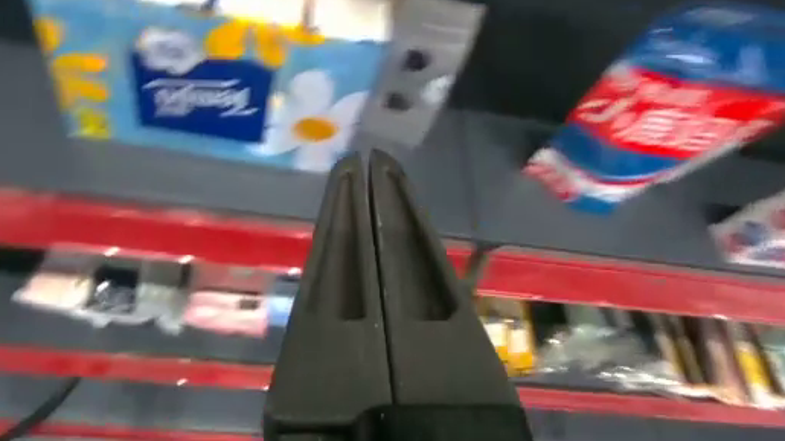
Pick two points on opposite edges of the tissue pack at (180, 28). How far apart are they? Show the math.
Actual size ~ 20.1 cm
Endpoints: (31, 6), (382, 59)
Size in pixels = sqrt((382 - 31)**2 + (59 - 6)**2) = 355 px
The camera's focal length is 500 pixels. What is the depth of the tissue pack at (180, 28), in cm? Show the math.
Distance = focal length * actual size / size in pixels = 500 * 20.1 / 355 = 28.3 cm
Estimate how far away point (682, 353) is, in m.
0.87
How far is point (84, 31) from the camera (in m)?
0.28
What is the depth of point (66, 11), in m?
0.27
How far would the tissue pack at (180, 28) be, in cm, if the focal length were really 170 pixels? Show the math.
Distance = focal length * actual size / size in pixels = 170 * 20.1 / 355 = 9.6 cm
